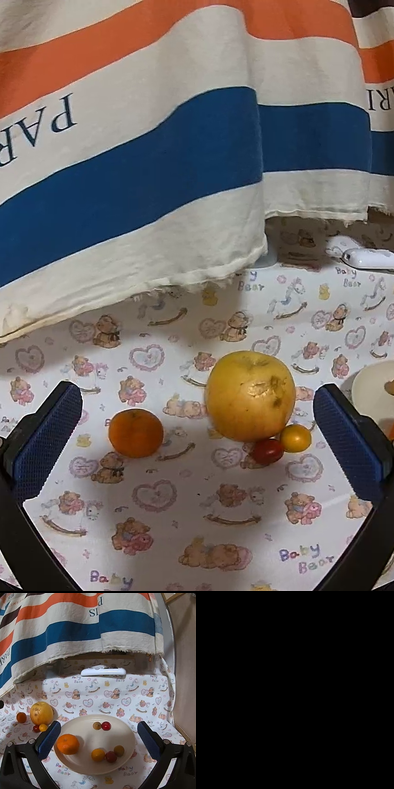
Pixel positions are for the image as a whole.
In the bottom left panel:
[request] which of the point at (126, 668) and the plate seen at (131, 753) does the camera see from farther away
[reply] The point at (126, 668) lies farther out.
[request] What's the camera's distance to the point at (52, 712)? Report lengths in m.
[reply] Maybe 0.290 m.
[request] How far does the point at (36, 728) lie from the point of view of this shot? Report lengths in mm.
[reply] About 229 mm from the camera.
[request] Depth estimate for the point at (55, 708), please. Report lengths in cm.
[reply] That's 32.7 cm.
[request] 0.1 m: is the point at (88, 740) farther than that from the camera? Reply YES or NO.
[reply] YES
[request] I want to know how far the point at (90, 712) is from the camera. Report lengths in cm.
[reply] Close to 32.3 cm.
